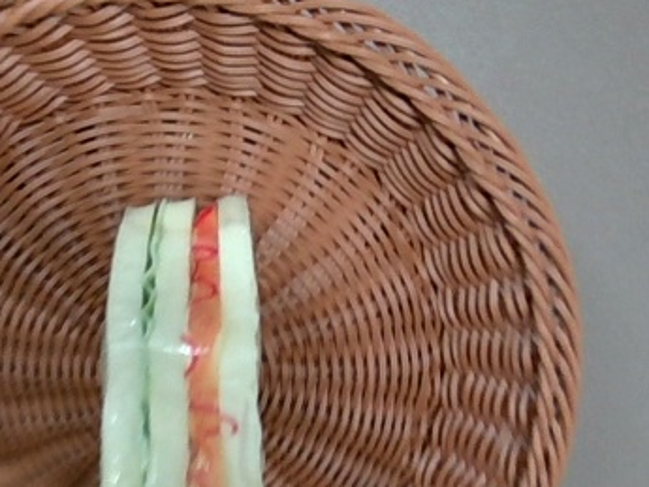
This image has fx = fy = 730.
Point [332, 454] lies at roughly 12 inches from the camera.
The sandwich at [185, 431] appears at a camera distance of 8 inches.
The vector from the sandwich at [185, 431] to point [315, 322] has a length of 4 inches.
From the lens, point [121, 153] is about 11 inches away.
